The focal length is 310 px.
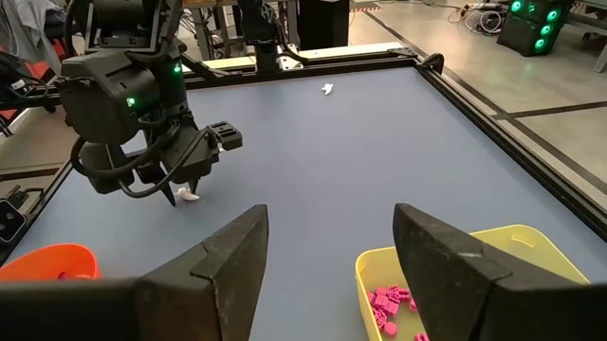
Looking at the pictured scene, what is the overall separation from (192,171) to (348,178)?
0.23 metres

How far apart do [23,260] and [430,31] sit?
395.5cm

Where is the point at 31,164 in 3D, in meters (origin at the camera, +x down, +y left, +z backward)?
(-0.027, 1.698, -1.921)

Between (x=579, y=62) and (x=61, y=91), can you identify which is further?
(x=579, y=62)

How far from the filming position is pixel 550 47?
2.83 meters

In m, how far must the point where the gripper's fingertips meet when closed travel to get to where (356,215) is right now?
0.31

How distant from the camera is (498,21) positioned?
3297mm

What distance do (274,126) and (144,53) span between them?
326 millimetres

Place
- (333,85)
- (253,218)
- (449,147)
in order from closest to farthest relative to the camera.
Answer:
1. (253,218)
2. (449,147)
3. (333,85)

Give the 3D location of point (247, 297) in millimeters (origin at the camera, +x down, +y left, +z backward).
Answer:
(32, 14, -77)

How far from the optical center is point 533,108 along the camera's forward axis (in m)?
2.12

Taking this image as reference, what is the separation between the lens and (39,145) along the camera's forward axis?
208.6 cm

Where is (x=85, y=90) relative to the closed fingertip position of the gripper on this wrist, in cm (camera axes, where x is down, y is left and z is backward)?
(-8.1, 18.3, -13.5)

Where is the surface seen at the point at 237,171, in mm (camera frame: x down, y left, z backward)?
(5, 103, -493)

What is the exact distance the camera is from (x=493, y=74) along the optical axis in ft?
8.40

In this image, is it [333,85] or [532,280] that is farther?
[333,85]

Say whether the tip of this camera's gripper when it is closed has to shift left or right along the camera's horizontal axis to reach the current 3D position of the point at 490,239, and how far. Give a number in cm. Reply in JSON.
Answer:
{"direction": "right", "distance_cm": 17.6}

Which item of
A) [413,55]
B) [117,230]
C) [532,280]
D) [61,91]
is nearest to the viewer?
[532,280]

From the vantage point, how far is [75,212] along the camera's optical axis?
1.456 feet

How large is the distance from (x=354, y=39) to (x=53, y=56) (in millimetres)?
2709

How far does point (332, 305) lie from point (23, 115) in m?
3.13

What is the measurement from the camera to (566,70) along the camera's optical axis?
8.330ft

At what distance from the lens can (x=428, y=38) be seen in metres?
3.31

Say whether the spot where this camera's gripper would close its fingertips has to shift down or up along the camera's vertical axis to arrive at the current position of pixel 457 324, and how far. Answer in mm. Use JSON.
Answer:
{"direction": "down", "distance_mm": 18}

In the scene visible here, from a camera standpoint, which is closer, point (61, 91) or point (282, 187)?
point (61, 91)

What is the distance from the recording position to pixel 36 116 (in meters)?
2.39

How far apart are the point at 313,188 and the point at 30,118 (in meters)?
2.89
